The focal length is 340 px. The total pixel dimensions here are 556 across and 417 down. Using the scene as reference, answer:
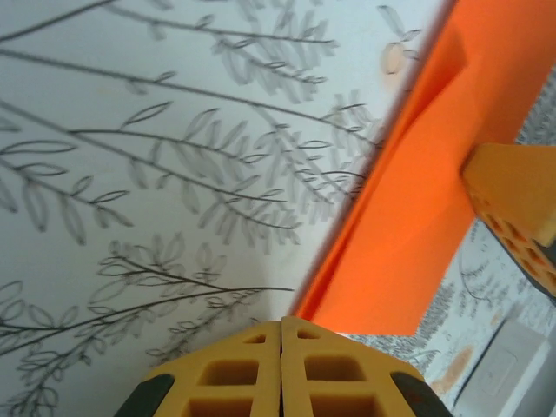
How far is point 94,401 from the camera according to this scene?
0.072 m

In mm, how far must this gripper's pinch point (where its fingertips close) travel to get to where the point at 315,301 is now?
18

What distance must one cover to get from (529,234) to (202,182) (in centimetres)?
11.0

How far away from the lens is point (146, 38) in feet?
0.179

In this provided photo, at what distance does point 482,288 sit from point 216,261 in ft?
0.657

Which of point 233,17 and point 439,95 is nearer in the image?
point 233,17

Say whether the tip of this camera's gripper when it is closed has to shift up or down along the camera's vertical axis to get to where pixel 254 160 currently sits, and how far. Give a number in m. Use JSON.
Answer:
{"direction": "up", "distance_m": 0.046}

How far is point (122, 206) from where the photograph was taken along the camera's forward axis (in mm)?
61

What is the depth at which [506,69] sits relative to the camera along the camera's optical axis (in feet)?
0.423

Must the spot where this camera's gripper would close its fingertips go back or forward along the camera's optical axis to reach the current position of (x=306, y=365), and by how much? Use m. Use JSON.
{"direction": "back", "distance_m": 0.023}

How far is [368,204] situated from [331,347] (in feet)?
0.158

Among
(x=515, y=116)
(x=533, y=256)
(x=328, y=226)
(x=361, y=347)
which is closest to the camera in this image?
(x=361, y=347)

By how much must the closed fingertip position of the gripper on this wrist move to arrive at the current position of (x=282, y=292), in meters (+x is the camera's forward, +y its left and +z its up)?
(0.003, 0.000, 0.011)

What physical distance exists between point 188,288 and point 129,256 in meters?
0.016

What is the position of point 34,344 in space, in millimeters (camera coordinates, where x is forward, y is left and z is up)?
(60, 43, -24)

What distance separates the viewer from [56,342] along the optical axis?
6.2 cm

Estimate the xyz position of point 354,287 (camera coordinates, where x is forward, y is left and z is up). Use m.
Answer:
(0.117, -0.028, -0.027)

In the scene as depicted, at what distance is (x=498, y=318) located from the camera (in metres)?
0.267

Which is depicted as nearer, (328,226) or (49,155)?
(49,155)

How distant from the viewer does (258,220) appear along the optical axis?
82 mm

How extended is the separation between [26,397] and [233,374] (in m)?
0.038

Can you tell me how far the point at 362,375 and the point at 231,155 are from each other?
0.164ft

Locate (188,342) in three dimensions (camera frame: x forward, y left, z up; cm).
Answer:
(8.2, 2.1, -3.2)

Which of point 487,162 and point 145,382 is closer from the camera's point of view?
point 145,382

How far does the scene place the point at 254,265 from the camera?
8.6cm

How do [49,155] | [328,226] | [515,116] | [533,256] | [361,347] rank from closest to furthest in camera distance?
1. [49,155]
2. [361,347]
3. [328,226]
4. [533,256]
5. [515,116]

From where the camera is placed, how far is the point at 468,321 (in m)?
0.219
